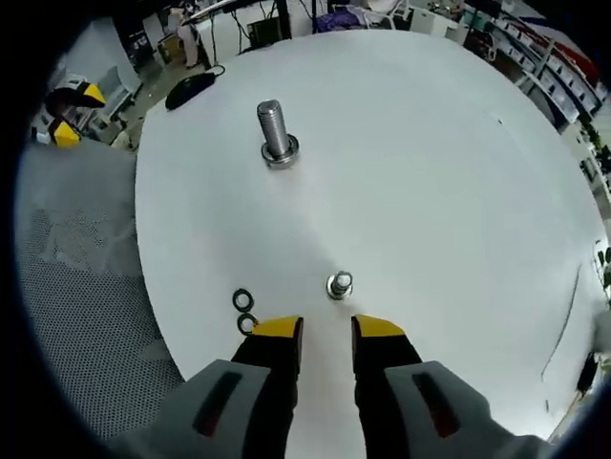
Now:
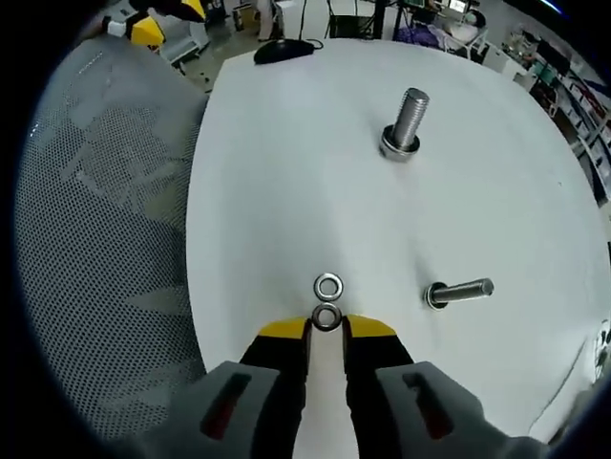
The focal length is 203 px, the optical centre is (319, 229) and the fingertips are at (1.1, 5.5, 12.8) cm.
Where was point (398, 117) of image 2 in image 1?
[265, 131]
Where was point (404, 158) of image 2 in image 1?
[288, 163]
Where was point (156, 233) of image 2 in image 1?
[138, 290]
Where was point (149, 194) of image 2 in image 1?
[125, 253]
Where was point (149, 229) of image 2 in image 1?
[133, 287]
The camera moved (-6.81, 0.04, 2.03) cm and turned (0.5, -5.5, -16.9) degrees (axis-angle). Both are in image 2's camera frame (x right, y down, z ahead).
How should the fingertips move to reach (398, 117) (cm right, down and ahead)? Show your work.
Same point in image 1: (265, 131)
Lens distortion: too large to triangulate
Depth ≈ 13.4 cm
Right of the camera ≈ 6.3 cm
Down from the camera ≈ -8.9 cm
From the fingertips = (right, down, depth) - fingertips = (6.3, -8.9, 13.4) - (1.1, 5.5, 12.8) = (5.2, -14.4, 0.6) cm
Is that point where the fingertips would close? no
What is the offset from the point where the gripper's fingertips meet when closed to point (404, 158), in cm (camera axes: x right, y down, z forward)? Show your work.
Same point in image 1: (288, 163)
Lens distortion: too large to triangulate
Depth ≈ 16.0 cm
Right of the camera ≈ 7.5 cm
Down from the camera ≈ -6.2 cm
From the fingertips = (right, down, depth) - fingertips = (7.5, -6.2, 16.0) - (1.1, 5.5, 12.8) = (6.4, -11.7, 3.2) cm
Is that point where the fingertips would close? no
